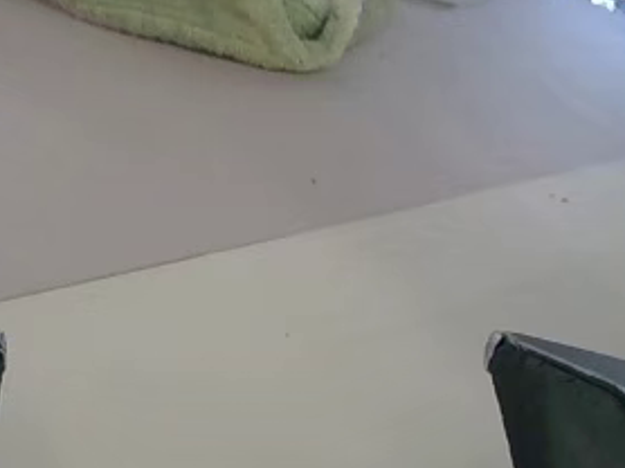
| the surface at (509, 338) camera range | 0.11 metres |
| the surface at (426, 244) distance to camera | 0.34 metres |
| camera-to-surface at (378, 196) distance | 0.36 metres |
| closer to viewer the surface at (614, 156) vs the surface at (120, 46) | The surface at (120, 46) |
| camera range to the surface at (533, 259) | 0.36 metres |
| the surface at (621, 392) camera range | 0.08 metres |
